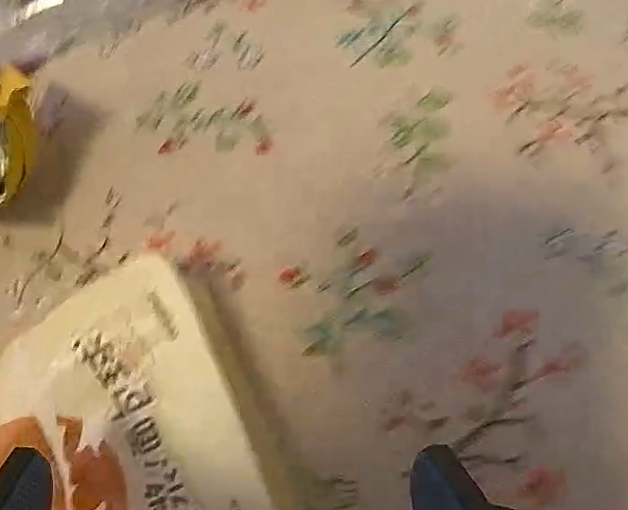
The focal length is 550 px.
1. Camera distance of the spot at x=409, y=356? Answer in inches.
5.8
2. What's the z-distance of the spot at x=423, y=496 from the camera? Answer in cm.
10.3
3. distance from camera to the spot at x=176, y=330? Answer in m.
0.145
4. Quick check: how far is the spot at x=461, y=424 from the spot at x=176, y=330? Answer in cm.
8.1
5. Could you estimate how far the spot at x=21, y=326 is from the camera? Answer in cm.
16.6
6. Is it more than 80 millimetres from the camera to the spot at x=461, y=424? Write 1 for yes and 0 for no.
1
